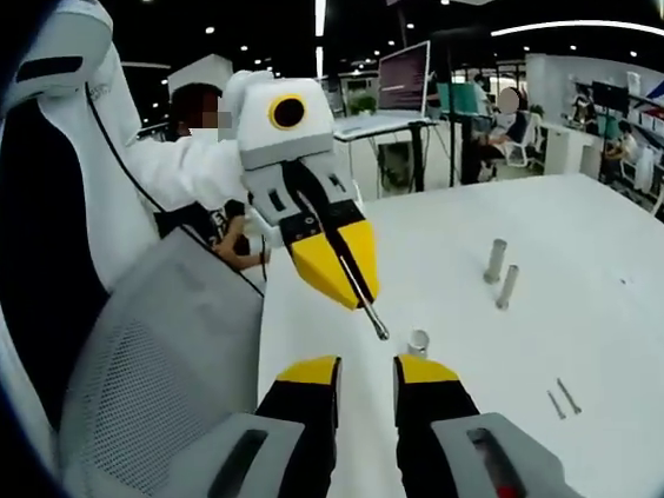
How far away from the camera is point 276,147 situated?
17.1 centimetres

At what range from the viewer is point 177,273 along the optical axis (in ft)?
0.859

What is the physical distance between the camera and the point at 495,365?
202 mm

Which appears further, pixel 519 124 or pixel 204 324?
pixel 519 124

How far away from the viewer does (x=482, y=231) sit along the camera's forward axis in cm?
41.1

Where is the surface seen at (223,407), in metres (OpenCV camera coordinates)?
(-0.122, 0.170, 0.210)

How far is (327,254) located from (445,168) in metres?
2.183

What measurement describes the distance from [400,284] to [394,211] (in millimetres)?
240

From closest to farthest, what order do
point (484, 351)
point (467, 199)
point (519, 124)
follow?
point (484, 351) → point (467, 199) → point (519, 124)

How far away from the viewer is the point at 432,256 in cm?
38.2

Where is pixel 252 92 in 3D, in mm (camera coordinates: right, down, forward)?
(-58, -108, 142)

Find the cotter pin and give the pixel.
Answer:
(372, 312)

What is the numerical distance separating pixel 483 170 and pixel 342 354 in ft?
8.012

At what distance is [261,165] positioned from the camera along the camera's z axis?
179mm

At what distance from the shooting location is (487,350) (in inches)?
8.67

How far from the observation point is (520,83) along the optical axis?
10.817 feet

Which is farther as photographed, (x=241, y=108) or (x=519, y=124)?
(x=519, y=124)

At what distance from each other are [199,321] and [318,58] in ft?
18.306
